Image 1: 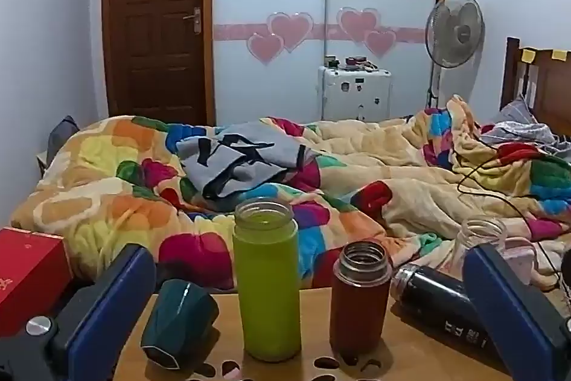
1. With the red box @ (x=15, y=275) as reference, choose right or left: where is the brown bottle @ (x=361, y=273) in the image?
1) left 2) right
2)
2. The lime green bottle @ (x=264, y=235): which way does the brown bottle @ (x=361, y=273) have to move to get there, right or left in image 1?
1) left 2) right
1)
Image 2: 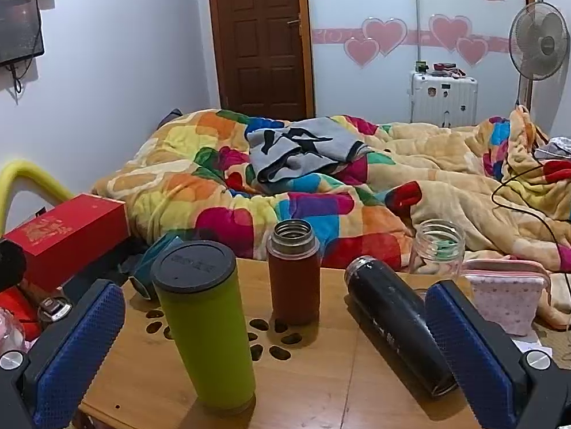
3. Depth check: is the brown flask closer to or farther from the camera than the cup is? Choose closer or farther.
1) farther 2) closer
1)
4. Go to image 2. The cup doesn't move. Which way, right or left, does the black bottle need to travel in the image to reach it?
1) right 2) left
2)
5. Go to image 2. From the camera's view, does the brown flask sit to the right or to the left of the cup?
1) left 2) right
2)
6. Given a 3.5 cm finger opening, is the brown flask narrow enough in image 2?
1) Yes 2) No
2)
